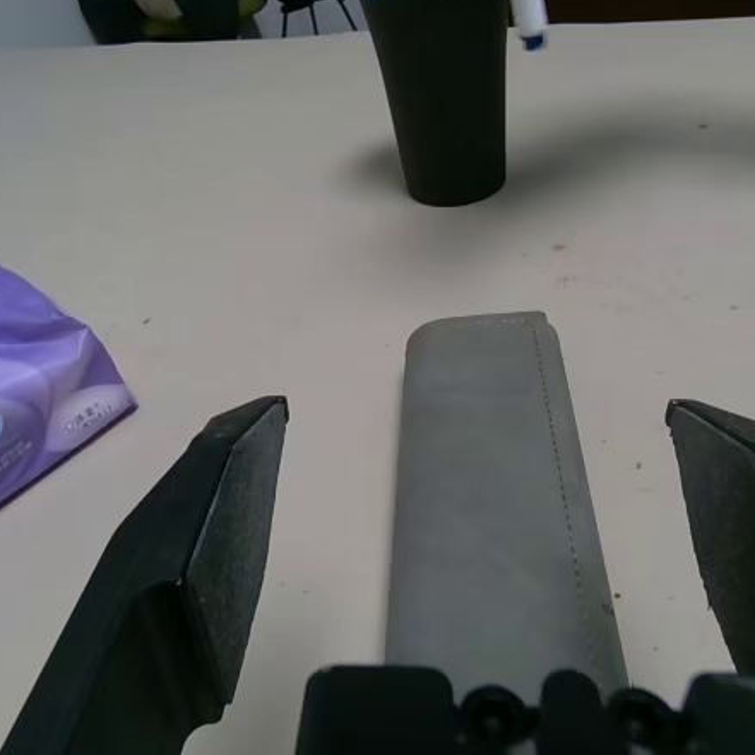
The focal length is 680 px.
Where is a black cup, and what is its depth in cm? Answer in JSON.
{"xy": [437, 14], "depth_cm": 31.2}
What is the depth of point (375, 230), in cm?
37.8
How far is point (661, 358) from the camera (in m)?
0.261
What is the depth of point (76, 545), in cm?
23.1
